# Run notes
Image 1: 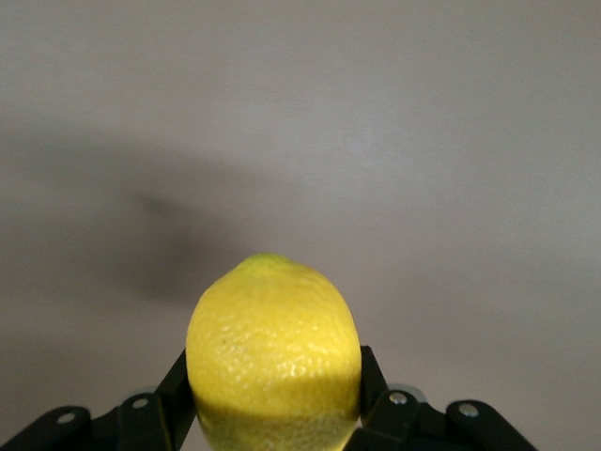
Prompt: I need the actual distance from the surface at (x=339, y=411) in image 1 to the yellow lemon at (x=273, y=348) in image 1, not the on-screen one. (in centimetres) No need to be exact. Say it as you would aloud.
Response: Three centimetres

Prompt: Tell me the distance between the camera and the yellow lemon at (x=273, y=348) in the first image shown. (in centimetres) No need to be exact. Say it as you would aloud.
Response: Twelve centimetres

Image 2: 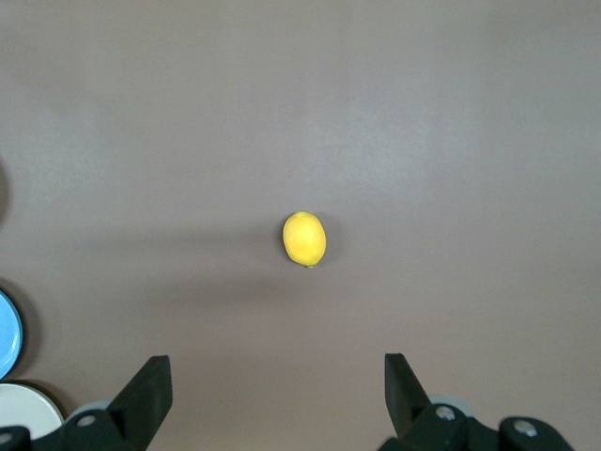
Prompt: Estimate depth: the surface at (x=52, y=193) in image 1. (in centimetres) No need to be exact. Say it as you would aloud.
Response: Twenty-nine centimetres

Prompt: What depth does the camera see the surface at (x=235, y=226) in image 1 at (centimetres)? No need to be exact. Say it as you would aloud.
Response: Thirty-two centimetres

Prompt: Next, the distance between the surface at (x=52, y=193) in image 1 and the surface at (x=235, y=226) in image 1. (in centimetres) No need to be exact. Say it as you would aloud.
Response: Fifteen centimetres

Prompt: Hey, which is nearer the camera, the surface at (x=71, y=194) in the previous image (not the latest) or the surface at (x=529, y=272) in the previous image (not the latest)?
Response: The surface at (x=71, y=194) in the previous image (not the latest)

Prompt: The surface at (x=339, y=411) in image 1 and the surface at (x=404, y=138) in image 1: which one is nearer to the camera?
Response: The surface at (x=339, y=411) in image 1

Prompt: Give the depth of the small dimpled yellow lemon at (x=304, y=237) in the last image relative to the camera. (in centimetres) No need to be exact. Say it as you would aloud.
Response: Fifty-five centimetres

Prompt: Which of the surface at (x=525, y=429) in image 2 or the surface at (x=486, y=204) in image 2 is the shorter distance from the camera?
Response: The surface at (x=525, y=429) in image 2

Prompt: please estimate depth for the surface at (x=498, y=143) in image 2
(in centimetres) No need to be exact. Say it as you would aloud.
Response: Fifty-eight centimetres

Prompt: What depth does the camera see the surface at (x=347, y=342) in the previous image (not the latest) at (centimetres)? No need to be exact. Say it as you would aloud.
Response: Thirteen centimetres

